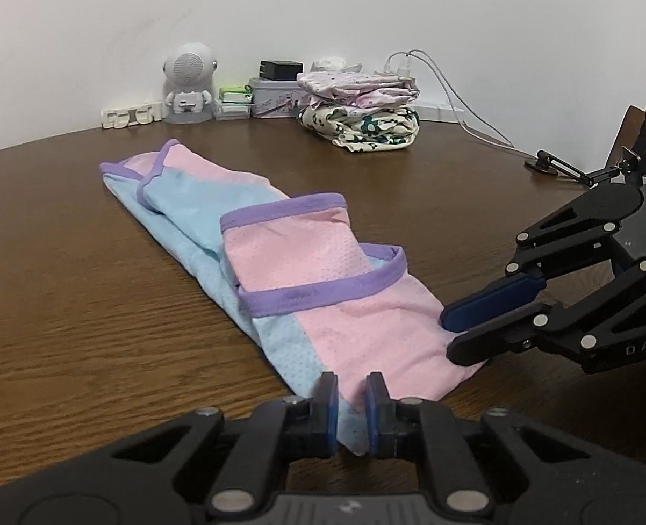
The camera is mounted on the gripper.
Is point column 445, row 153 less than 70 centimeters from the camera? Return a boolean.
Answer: True
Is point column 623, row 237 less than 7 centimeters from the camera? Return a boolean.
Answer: False
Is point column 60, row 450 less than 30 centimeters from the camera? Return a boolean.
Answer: True
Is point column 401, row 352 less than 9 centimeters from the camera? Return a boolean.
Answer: False
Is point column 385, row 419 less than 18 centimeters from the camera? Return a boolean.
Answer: True
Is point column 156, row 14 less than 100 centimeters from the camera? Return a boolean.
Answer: True
